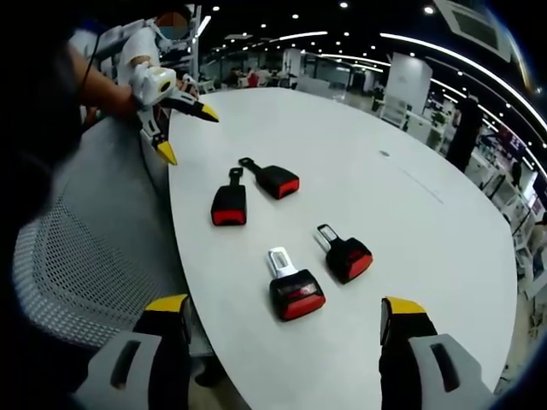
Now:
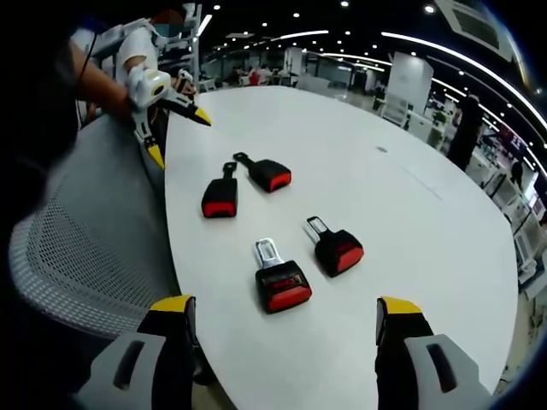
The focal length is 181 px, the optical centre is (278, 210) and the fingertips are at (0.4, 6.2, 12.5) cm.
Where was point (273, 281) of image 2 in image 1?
[288, 291]
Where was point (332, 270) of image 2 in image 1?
[344, 277]
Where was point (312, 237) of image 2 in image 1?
[323, 245]
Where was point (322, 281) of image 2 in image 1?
[334, 288]
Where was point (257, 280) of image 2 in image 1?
[272, 290]
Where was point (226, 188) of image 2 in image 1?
[234, 195]
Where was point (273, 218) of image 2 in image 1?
[282, 225]
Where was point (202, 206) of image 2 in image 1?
[212, 214]
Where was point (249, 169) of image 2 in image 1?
[256, 175]
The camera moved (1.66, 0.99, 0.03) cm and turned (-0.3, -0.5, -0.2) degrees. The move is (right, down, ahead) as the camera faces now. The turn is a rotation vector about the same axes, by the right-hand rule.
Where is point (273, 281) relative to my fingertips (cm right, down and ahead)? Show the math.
Match in image 1: (288, 291)
Lens distortion: too large to triangulate
Estimated depth ~ 17.3 cm
Right of the camera ~ -0.5 cm
Down from the camera ~ 7.2 cm
From the fingertips = (right, down, depth) - fingertips = (-0.5, 7.2, 17.3) - (0.4, 6.2, 12.5) = (-0.9, 1.0, 4.8) cm
Between the fingers? no
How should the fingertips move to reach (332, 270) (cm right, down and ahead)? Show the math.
Match in image 1: (344, 277)
Lens distortion: too large to triangulate
Estimated depth ~ 19.7 cm
Right of the camera ~ 6.4 cm
Down from the camera ~ 6.9 cm
From the fingertips = (right, down, depth) - fingertips = (6.4, 6.9, 19.7) - (0.4, 6.2, 12.5) = (6.0, 0.7, 7.2) cm
Between the fingers? no
